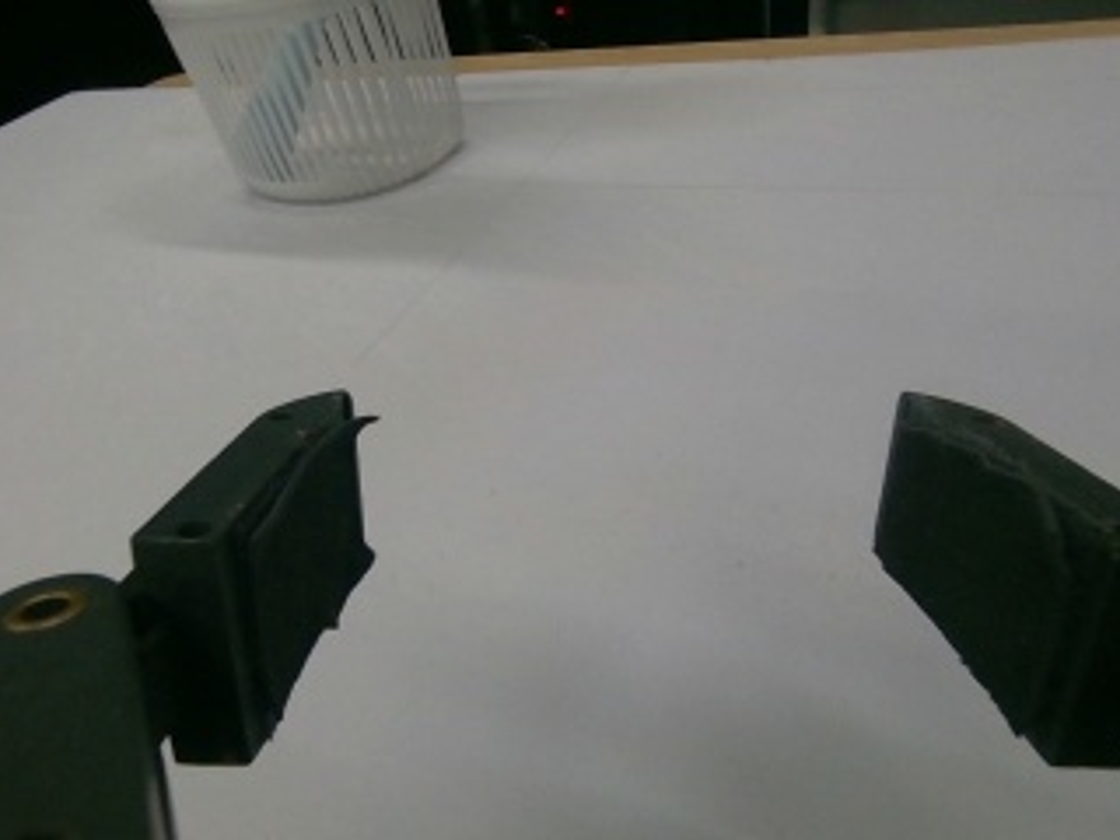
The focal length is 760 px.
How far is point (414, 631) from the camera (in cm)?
17.7
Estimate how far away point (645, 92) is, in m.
0.405
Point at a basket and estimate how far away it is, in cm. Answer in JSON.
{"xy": [320, 75], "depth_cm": 32.3}
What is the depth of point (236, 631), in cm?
7.1
